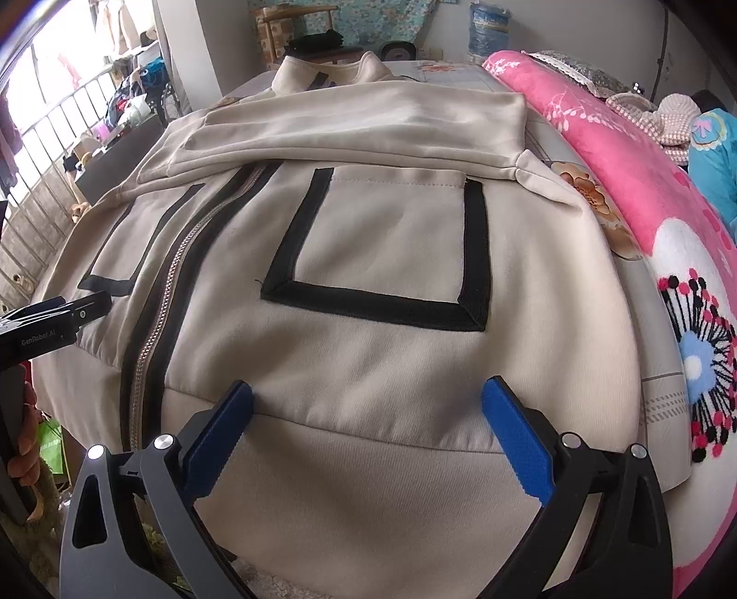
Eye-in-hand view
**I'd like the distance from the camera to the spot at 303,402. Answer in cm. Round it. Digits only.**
11

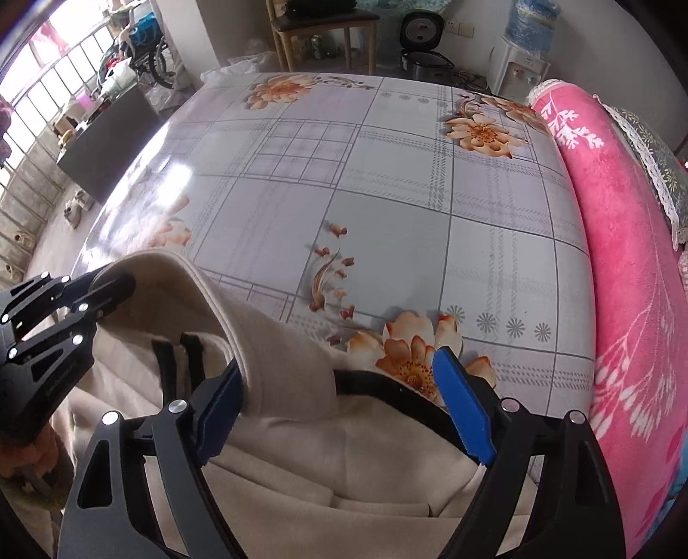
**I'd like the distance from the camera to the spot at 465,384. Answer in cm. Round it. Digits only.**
8

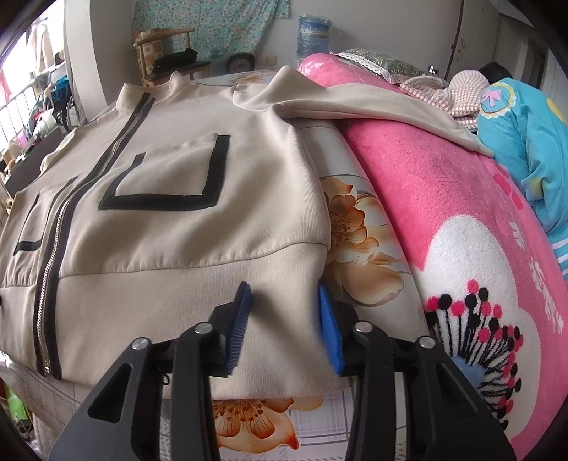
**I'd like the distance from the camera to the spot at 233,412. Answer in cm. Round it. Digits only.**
9

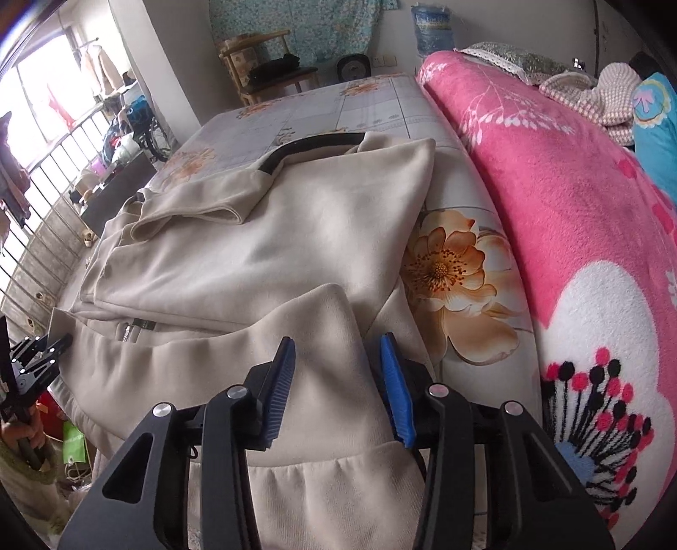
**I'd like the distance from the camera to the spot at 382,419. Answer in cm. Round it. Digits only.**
10

